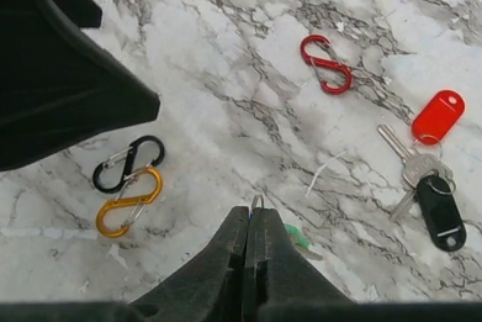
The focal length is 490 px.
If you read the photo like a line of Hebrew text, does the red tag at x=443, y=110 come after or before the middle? Before.
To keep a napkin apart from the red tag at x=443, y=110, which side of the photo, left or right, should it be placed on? Left.
